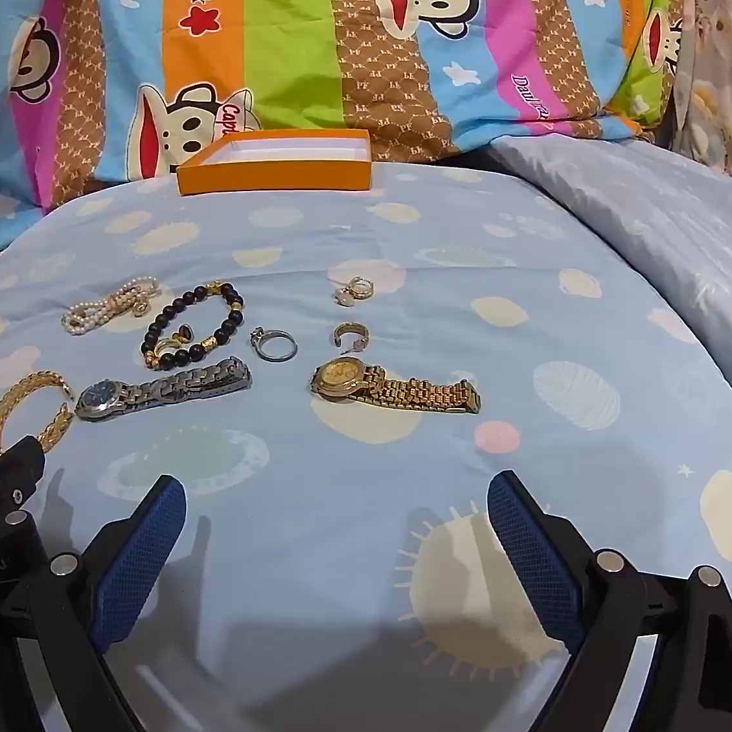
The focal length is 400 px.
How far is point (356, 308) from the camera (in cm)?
22.3
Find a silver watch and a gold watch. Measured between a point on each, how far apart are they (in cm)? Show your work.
Silver watch: at (107, 399), depth ≈ 17.0 cm
Gold watch: at (344, 376), depth ≈ 17.6 cm
Difference in the image plane ≈ 11.5 cm
Depth difference = 17.6 − 17.0 = 0.6 cm
Total distance = √(difference in the image plane² + depth difference²) = √(11.5² + 0.6²) = 11.5 cm
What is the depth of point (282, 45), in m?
0.47
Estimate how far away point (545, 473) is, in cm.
14.3
